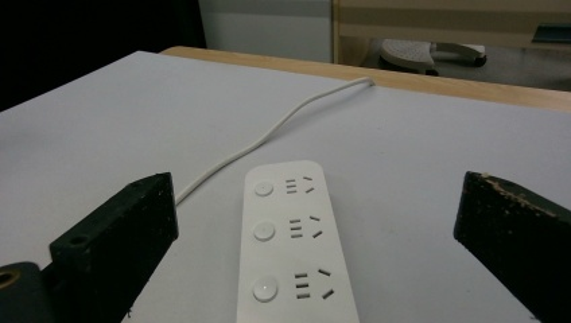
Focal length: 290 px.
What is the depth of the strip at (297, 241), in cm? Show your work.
True span ~ 6.6 cm
Opposite edges: (241, 241), (340, 241)
Span in the image = 340 - 241 = 99 px
Distance from the camera = focal length * true span / span in the image = 290 * 6.6 / 99 = 19.3 cm
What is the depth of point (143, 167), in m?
0.325
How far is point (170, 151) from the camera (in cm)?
34.4
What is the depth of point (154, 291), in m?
0.210
